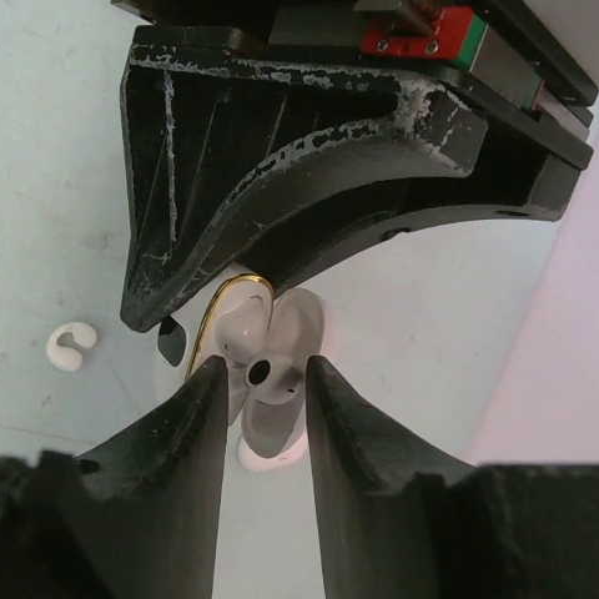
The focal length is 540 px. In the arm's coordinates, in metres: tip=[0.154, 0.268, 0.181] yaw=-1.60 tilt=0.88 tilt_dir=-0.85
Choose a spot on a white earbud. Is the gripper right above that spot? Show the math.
White earbud: at (65, 356)
Going straight down, the gripper lands at: (254, 360)
Offset right in the image: about 0.002 m
Offset up in the image: about -0.056 m
Image right, in the arm's axes = (cos(yaw), sin(yaw)) = (cos(-1.60), sin(-1.60)) = (-0.029, -1.000)
Image up, in the arm's axes = (-sin(yaw), cos(yaw)) = (1.000, -0.029)
Move = offset right * image right + offset up * image up = 0.002 * (-0.029, -1.000) + (-0.056) * (1.000, -0.029) = (-0.056, 0.000) m
Goal = tip + move = (0.154, 0.268) + (-0.056, 0.000) = (0.098, 0.268) m
Length of the move = sqrt((-0.056)^2 + 0.000^2) = 0.056 m
Lined up (within 0.02 m)? 0.056 >= 0.02, so no
